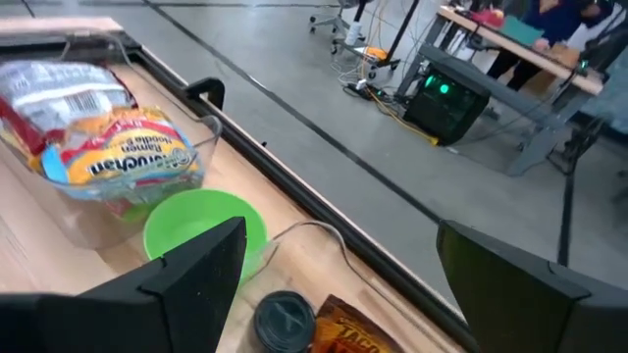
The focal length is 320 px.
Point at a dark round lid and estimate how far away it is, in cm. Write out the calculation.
Position in the image: (285, 320)
Endpoints: (253, 322), (315, 322)
Span in the image = 315 - 253 = 62 px
Physical span ≈ 4.3 cm
Depth = focal length × physical span / span in the image = 320 × 4.3 / 62 = 22.2 cm
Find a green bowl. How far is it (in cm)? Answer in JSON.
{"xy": [194, 210], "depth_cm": 36.4}
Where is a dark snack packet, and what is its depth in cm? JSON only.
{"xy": [347, 333], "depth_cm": 25.2}
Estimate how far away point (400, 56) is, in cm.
345.1
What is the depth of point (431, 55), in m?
2.706
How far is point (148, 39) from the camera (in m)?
2.534
